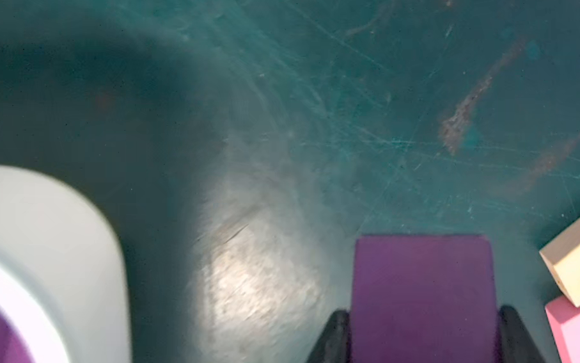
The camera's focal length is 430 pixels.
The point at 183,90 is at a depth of 18cm.
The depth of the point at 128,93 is 18cm.
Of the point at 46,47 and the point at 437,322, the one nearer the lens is the point at 437,322.
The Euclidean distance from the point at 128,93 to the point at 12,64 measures 4cm.
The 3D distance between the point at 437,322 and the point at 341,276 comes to 12cm.
